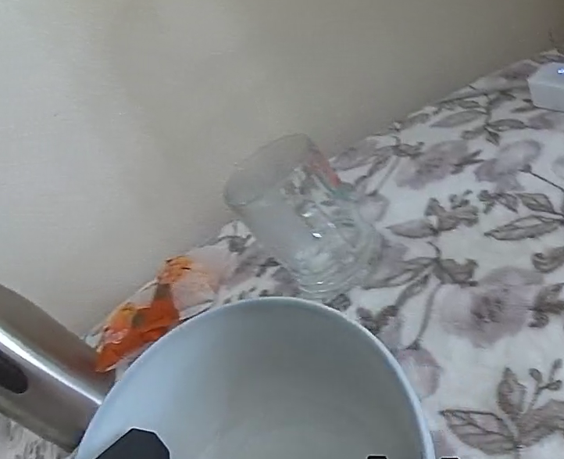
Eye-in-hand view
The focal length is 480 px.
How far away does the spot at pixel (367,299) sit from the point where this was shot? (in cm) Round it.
36 cm
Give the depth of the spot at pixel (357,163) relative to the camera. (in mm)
525 mm
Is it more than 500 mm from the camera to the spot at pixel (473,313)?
no
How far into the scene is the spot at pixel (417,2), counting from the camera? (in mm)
509 mm
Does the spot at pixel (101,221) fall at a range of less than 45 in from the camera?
yes
